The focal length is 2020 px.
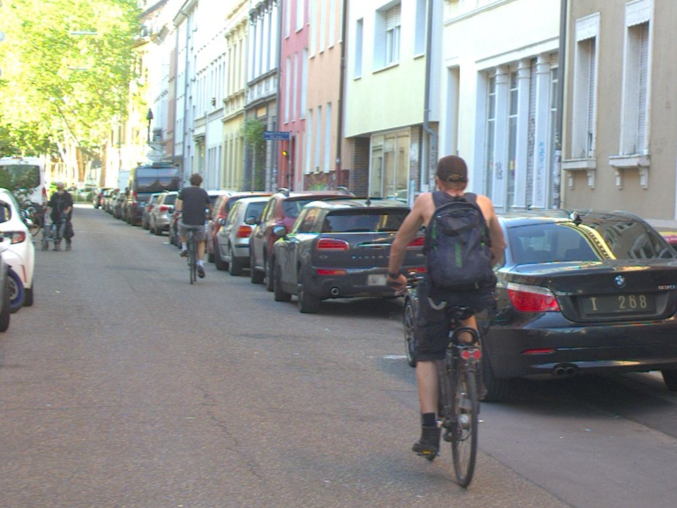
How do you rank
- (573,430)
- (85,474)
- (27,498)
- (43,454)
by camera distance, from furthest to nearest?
1. (573,430)
2. (43,454)
3. (85,474)
4. (27,498)

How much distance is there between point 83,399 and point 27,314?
238 inches

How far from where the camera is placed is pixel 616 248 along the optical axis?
49.6 feet

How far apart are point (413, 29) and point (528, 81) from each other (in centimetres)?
1102

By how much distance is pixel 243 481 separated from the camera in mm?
10838

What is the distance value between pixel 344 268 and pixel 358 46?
2595cm

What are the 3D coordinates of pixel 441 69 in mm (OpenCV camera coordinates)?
(2013, -3586, 39542)

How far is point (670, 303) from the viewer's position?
14881 millimetres

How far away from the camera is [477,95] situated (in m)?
36.5

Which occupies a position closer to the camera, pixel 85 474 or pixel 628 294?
pixel 85 474

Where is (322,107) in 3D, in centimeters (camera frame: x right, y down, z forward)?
(-50, -434, 6023)

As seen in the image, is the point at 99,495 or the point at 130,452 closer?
the point at 99,495

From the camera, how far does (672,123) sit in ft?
81.0

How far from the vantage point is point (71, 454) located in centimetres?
1191

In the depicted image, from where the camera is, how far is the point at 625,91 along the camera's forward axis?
26.7 m

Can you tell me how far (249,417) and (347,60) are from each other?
130 feet

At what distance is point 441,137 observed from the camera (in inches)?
1598

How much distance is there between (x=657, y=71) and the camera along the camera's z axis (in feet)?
85.0

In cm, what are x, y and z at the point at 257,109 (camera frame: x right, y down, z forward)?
(-318, -561, 7873)

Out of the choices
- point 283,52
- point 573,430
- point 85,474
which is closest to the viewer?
point 85,474

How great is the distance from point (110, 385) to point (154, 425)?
2.62m

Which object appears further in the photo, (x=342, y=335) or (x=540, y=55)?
(x=540, y=55)

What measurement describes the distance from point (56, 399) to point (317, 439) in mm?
2866
